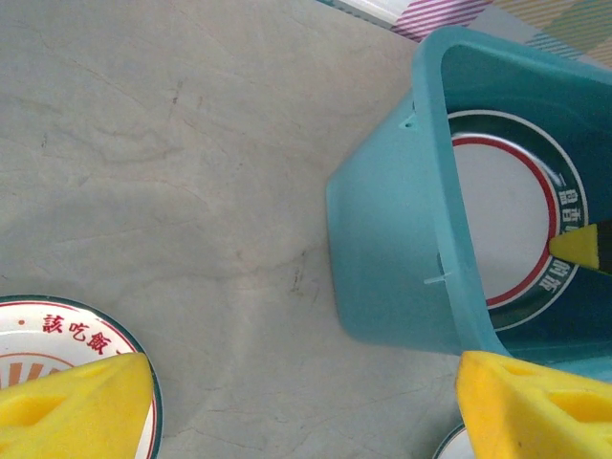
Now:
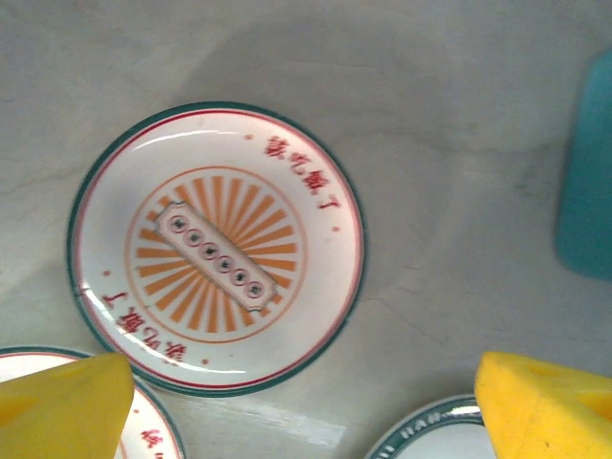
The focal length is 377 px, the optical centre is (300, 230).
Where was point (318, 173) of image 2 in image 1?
[99, 335]
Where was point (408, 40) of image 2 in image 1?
[167, 201]
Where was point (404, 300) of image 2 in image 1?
[215, 421]
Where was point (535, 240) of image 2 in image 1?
[318, 329]
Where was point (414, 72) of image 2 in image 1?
[177, 224]
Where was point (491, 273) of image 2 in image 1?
[289, 368]
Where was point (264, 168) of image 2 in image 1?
[46, 345]
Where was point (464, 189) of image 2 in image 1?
[245, 306]
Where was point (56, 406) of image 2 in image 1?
on the gripper
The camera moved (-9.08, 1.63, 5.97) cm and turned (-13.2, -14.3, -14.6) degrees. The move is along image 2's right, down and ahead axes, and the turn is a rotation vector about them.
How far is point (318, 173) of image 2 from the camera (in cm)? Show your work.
Same point in image 1: (99, 335)
Lens distortion: small
With the camera's turn undone = (99, 335) rotated by (13.2, 14.3, 14.6) degrees = (203, 204)
Shift in x = 203 − 318 = -115 px
Pixels from centre = 203 − 300 = -97 px
Depth = (focal length × move right − pixels from centre × move ahead) ÷ shift = (377 × (-9.08) − (-97) × 5.97) ÷ (-115) = (-3423.16 − (-579.09)) ÷ (-115) = -2844.07 ÷ (-115) = 24.7 cm
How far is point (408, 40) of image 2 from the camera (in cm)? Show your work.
Same point in image 1: (167, 201)
Lens distortion: small
With the camera's turn undone = (167, 201) rotated by (13.2, 14.3, 14.6) degrees = (284, 93)
Shift in x = 284 − 408 = -124 px
Pixels from centre = 284 − 300 = -16 px
Depth = (focal length × move right − pixels from centre × move ahead) ÷ shift = (377 × (-9.08) − (-16) × 5.97) ÷ (-124) = (-3423.16 − (-95.52)) ÷ (-124) = -3327.64 ÷ (-124) = 26.8 cm
